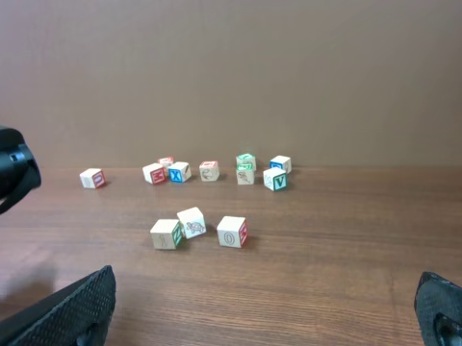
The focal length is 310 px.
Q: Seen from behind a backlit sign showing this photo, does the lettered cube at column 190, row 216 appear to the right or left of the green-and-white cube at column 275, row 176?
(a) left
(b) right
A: (b) right
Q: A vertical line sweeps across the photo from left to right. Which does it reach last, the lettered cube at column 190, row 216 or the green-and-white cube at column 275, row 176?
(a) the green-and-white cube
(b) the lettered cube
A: (a) the green-and-white cube
